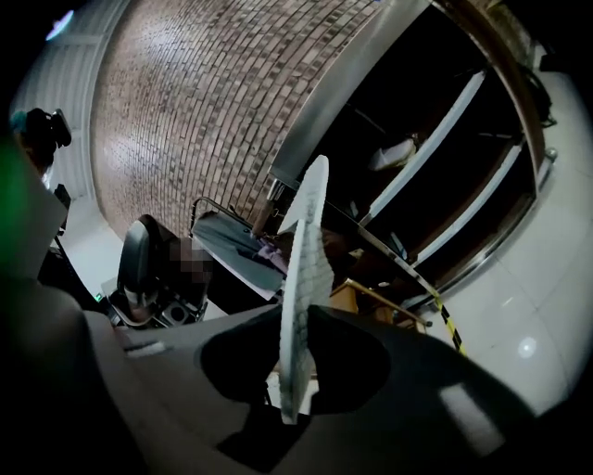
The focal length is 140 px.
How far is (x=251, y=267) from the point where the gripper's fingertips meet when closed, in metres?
0.535

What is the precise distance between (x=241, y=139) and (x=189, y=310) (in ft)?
2.997

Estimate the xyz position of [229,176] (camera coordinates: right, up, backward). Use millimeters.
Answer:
(-467, 410, -848)

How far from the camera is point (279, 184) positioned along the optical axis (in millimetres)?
384

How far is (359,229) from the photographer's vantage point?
0.401m

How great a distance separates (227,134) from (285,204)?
72.7 centimetres

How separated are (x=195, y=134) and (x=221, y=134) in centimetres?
24.3

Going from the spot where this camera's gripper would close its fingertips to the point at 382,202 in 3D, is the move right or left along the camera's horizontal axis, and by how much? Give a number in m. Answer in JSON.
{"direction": "right", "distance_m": 0.249}

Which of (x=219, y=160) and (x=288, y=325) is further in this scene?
(x=219, y=160)

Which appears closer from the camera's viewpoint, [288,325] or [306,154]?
[288,325]

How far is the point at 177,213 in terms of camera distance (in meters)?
1.098

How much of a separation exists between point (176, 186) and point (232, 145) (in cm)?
68.2

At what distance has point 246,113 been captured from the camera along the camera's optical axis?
0.626m

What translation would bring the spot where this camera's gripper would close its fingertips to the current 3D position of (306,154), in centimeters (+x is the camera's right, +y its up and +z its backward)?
(2.6, 25.6, -20.6)

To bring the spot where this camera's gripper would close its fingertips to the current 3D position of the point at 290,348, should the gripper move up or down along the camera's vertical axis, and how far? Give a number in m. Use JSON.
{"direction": "down", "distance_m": 0.022}

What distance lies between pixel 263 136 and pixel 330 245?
0.720 meters

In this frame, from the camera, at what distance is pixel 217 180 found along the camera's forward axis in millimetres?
873

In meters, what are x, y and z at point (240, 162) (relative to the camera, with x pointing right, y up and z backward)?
(-0.367, 0.472, -0.790)

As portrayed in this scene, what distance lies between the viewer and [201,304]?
15.5 centimetres

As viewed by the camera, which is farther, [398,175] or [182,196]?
[182,196]

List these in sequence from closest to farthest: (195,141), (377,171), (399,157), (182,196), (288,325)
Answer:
1. (288,325)
2. (399,157)
3. (377,171)
4. (195,141)
5. (182,196)

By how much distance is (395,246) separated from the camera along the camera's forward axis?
560 millimetres

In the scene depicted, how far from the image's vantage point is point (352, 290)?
1.488 ft

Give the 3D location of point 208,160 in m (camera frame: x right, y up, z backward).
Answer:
(-0.628, 0.531, -0.803)

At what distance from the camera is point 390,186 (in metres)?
0.343

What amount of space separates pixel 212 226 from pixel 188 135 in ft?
2.427

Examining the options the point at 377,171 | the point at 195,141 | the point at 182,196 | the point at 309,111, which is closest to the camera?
the point at 309,111
